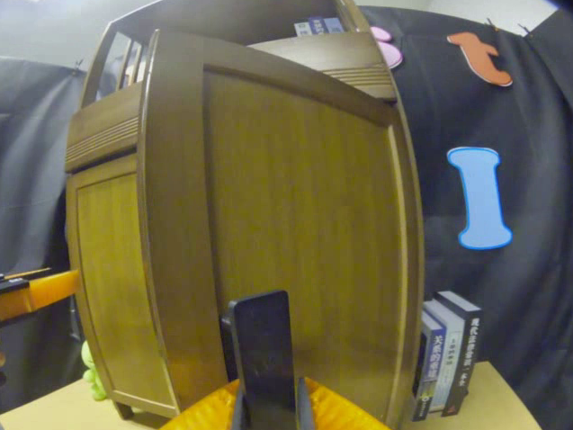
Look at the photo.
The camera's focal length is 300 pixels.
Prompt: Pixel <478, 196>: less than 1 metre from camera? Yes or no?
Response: Yes.

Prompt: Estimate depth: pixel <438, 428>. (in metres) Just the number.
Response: 0.400

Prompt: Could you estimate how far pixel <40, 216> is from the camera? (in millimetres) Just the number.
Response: 745

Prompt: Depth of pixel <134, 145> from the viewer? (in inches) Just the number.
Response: 16.4

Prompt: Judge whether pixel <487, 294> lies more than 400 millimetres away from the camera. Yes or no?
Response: Yes.

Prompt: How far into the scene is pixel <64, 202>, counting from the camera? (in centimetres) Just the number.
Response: 80.9

